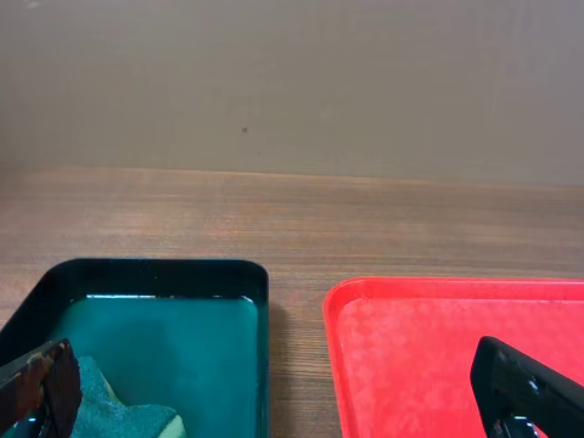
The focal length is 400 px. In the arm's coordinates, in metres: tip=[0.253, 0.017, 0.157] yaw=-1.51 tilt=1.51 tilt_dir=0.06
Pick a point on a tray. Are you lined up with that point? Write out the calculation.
Tray: at (406, 324)
Where the gripper would land if lowered straight down: below the image
Offset right in the image ~ 0.117 m
Offset up in the image ~ 0.184 m
Image right, in the arm's axes = (cos(yaw), sin(yaw)) = (cos(-1.51), sin(-1.51)) = (0.061, -0.998)
Image up, in the arm's axes = (-sin(yaw), cos(yaw)) = (0.998, 0.061)
Move = offset right * image right + offset up * image up = 0.117 * (0.061, -0.998) + 0.184 * (0.998, 0.061) = (0.191, -0.106) m
Target = tip + move = (0.253, 0.017) + (0.191, -0.106) = (0.444, -0.089) m
Distance to move = sqrt(0.191**2 + (-0.106)**2) = 0.218 m
Lined up (within 0.02 m)? 0.218 >= 0.02, so no
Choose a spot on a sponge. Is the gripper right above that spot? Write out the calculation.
Sponge: at (107, 419)
Where the gripper would land if lowered straight down: below the image
Offset right in the image ~ -0.093 m
Offset up in the image ~ 0.074 m
Image right, in the arm's axes = (cos(yaw), sin(yaw)) = (cos(-1.51), sin(-1.51)) = (0.061, -0.998)
Image up, in the arm's axes = (-sin(yaw), cos(yaw)) = (0.998, 0.061)
Move = offset right * image right + offset up * image up = -0.093 * (0.061, -0.998) + 0.074 * (0.998, 0.061) = (0.068, 0.097) m
Target = tip + move = (0.253, 0.017) + (0.068, 0.097) = (0.321, 0.114) m
Distance to move = sqrt(0.068**2 + 0.097**2) = 0.118 m
Lined up (within 0.02 m)? 0.118 >= 0.02, so no
